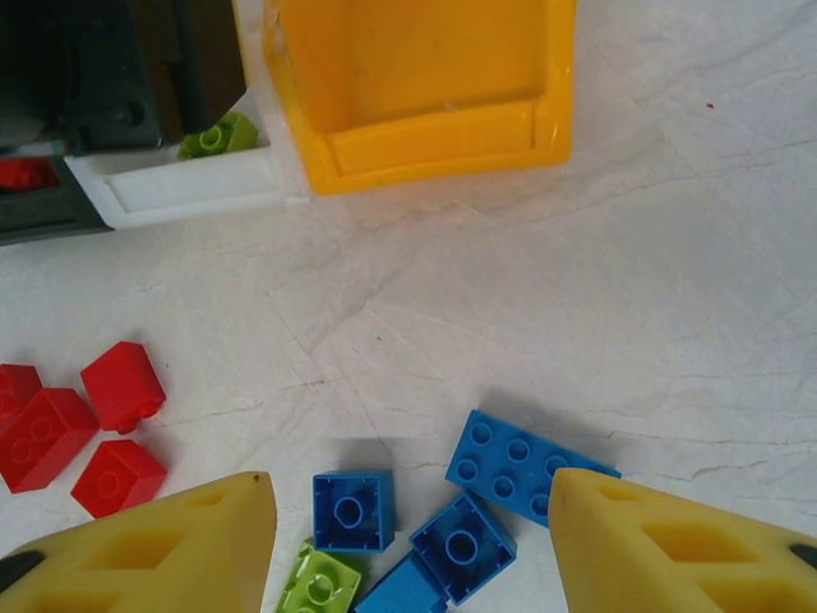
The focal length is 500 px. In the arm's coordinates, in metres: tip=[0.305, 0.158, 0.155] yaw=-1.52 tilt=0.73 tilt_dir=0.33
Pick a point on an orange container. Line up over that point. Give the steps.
Orange container: at (421, 77)
Spot straight below the gripper: (480, 459)
Offset right in the picture ≈ -0.023 m
Offset up in the picture ≈ 0.196 m
Picture right, in the arm's axes = (cos(yaw), sin(yaw)) = (cos(-1.52), sin(-1.52)) = (0.051, -0.999)
Picture up, in the arm's axes = (-sin(yaw), cos(yaw)) = (0.999, 0.051)
Move = offset right × picture right + offset up × picture up = -0.023 × (0.051, -0.999) + 0.196 × (0.999, 0.051) = (0.195, 0.033) m
New position = tip + move = (0.305, 0.158) + (0.195, 0.033) = (0.500, 0.191) m
Distance to move = √(0.195² + 0.033²) = 0.198 m
Already lined up (within 0.02 m)? 0.198 ≥ 0.02, so no
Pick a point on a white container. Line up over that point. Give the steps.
White container: at (180, 183)
Spot straight below the gripper: (480, 459)
Offset right in the picture ≈ -0.131 m
Offset up in the picture ≈ 0.127 m
Picture right, in the arm's axes = (cos(yaw), sin(yaw)) = (cos(-1.52), sin(-1.52)) = (0.051, -0.999)
Picture up, in the arm's axes = (-sin(yaw), cos(yaw)) = (0.999, 0.051)
Move = offset right × picture right + offset up × picture up = -0.131 × (0.051, -0.999) + 0.127 × (0.999, 0.051) = (0.120, 0.137) m
New position = tip + move = (0.305, 0.158) + (0.120, 0.137) = (0.425, 0.295) m
Distance to move = √(0.120² + 0.137²) = 0.182 m
Already lined up (within 0.02 m)? 0.182 ≥ 0.02, so no
